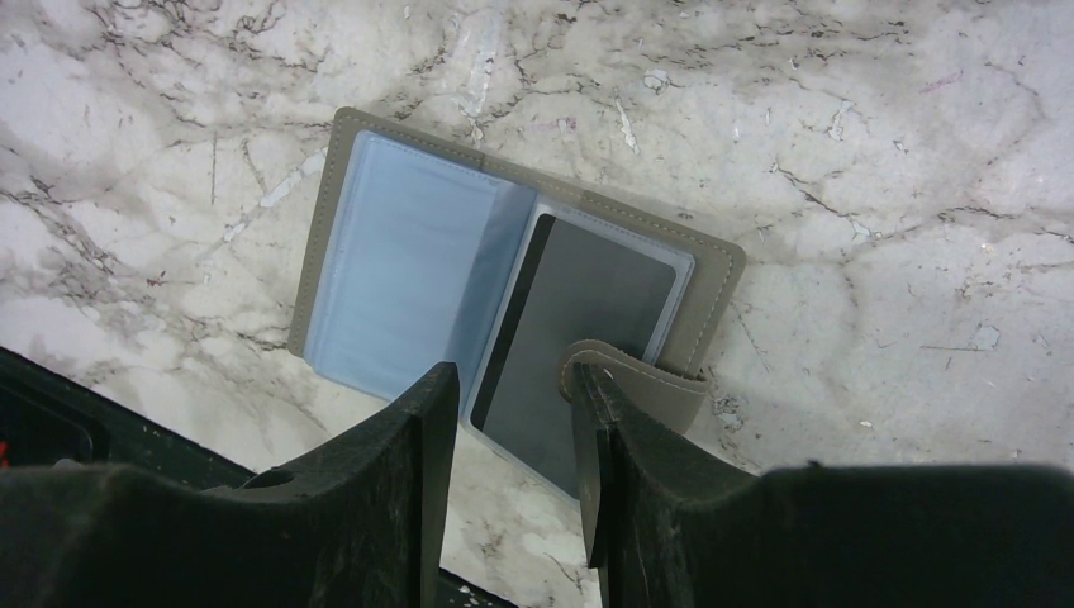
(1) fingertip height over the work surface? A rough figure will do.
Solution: The drop is 6 centimetres.
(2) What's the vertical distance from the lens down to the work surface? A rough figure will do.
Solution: The camera is at 20 centimetres.
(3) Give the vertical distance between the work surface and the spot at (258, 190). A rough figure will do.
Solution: It's 0 centimetres up.
